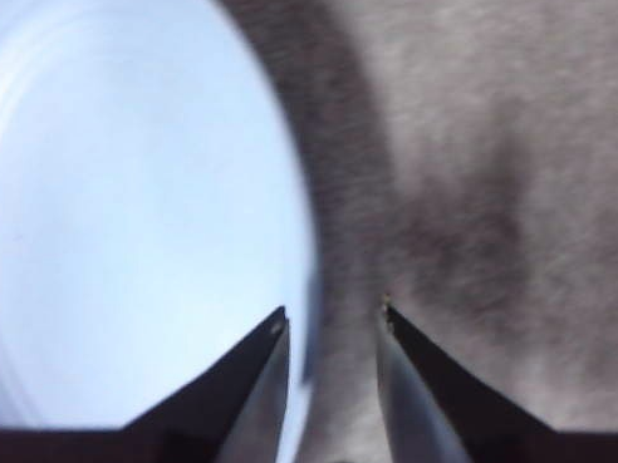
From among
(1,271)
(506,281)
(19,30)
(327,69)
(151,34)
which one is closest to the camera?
(506,281)

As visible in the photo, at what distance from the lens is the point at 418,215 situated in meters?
0.141

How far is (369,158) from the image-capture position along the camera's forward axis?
0.482 feet

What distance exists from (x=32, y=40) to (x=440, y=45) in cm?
14.5

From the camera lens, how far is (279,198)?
15.8cm

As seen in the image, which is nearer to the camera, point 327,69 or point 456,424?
point 456,424

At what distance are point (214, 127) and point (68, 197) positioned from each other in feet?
0.224

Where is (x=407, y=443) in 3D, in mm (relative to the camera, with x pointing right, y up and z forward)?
(18, -38, 104)

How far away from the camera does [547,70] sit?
121mm

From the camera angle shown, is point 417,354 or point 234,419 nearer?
point 234,419

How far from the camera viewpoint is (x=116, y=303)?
7.53 inches

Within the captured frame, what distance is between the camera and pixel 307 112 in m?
0.156

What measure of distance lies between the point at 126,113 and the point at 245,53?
4.8 cm

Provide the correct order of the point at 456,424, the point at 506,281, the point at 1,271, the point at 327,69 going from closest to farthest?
the point at 456,424, the point at 506,281, the point at 327,69, the point at 1,271

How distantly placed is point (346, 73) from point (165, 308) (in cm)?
9.1

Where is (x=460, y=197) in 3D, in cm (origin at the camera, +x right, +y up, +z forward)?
(3.6, 0.8, 13.4)

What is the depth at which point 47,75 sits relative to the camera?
0.661 feet

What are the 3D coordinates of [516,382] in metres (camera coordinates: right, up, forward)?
(0.048, -0.035, 0.131)

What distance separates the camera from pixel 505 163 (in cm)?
12.8

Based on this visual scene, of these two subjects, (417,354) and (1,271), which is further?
(1,271)

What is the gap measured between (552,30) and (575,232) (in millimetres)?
44

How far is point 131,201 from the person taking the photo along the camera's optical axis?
18.6 cm

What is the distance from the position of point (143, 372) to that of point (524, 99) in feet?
0.456
